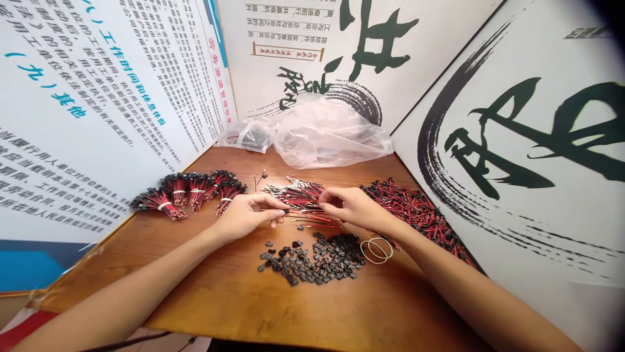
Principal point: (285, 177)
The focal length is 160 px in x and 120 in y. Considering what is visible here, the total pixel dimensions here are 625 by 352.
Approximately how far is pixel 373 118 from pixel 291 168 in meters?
0.40

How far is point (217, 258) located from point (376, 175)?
1.515 ft

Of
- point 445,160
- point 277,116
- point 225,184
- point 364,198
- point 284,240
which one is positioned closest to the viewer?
point 364,198

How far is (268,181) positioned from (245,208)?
17.6 centimetres

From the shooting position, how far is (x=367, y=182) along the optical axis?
42.8 cm

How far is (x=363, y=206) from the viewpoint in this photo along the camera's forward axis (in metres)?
0.23

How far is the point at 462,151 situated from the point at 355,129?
0.832 feet

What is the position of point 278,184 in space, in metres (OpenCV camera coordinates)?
(-0.017, 0.022, 0.392)

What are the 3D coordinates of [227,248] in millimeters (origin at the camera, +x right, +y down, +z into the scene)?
(-103, 166, 280)

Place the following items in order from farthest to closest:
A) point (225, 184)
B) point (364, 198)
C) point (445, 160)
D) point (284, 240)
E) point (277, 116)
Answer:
point (277, 116), point (445, 160), point (225, 184), point (284, 240), point (364, 198)

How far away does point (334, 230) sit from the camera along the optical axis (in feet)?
1.01

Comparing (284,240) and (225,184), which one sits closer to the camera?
(284,240)

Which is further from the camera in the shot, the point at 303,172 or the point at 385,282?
the point at 303,172

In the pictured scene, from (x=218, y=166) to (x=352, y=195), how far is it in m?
0.36

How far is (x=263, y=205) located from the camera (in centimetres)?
27.3

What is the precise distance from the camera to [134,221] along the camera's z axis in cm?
30.1

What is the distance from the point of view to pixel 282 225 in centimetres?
31.1

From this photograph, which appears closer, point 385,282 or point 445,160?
point 385,282

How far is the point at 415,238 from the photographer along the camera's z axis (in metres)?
0.21

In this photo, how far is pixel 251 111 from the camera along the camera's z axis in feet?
1.97

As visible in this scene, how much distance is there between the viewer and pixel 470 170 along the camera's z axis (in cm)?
32.4

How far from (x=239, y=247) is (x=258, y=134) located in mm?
422

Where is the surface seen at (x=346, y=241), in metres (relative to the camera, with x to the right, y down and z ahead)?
(0.114, 0.156, 0.292)
